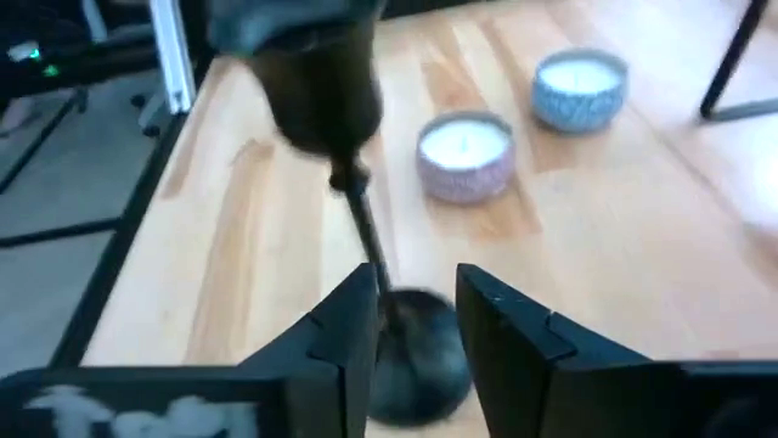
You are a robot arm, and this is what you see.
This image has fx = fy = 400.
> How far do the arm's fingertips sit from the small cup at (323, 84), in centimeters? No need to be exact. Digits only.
6
